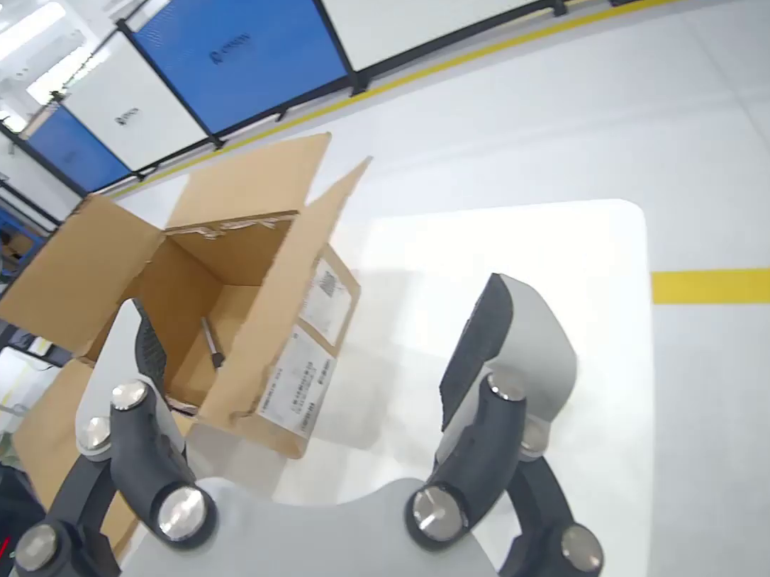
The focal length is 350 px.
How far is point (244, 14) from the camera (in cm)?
224.3
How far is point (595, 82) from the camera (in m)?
1.384
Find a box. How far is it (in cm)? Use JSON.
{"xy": [243, 256], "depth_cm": 51.6}
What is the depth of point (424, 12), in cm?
197.6
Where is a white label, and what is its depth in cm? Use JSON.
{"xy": [300, 378], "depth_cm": 38.7}
